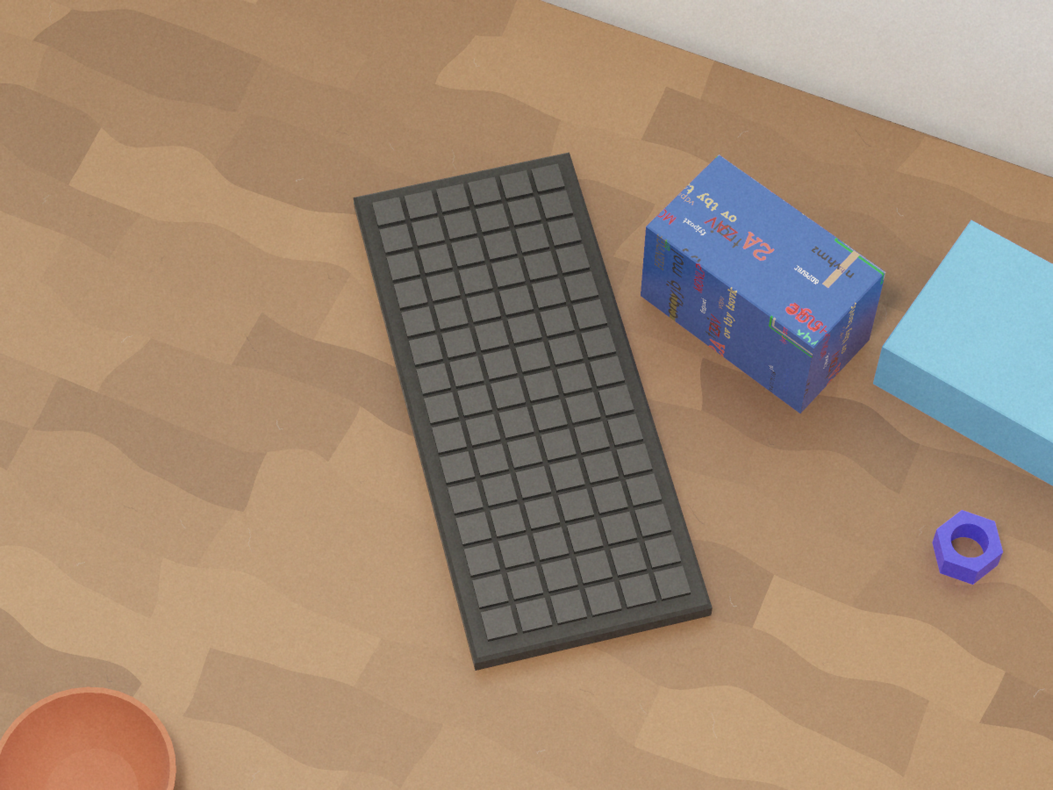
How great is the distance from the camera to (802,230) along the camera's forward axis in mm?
1366

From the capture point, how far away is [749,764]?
129.7 centimetres

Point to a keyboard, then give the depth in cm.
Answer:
(528,412), 137.7 cm

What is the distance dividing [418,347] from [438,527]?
10.8 cm

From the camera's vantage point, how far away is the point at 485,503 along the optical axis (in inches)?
53.30

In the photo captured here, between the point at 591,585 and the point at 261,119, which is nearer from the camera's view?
the point at 591,585

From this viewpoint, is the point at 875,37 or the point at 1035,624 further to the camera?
the point at 875,37

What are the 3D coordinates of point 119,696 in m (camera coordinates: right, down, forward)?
(-0.209, 0.155, 1.280)

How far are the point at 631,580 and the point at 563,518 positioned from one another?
0.172ft

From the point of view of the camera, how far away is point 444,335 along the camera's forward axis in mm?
1401

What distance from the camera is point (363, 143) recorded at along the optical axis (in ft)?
4.869

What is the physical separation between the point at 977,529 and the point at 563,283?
0.887 feet

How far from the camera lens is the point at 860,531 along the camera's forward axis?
136.1cm

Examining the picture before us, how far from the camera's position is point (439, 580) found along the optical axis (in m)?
1.347

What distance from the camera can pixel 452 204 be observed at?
1.443m

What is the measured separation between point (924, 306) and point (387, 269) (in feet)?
0.997

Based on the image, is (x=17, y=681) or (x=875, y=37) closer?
(x=17, y=681)

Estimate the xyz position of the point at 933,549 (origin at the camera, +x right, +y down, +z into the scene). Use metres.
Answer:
(0.221, 0.084, 1.356)
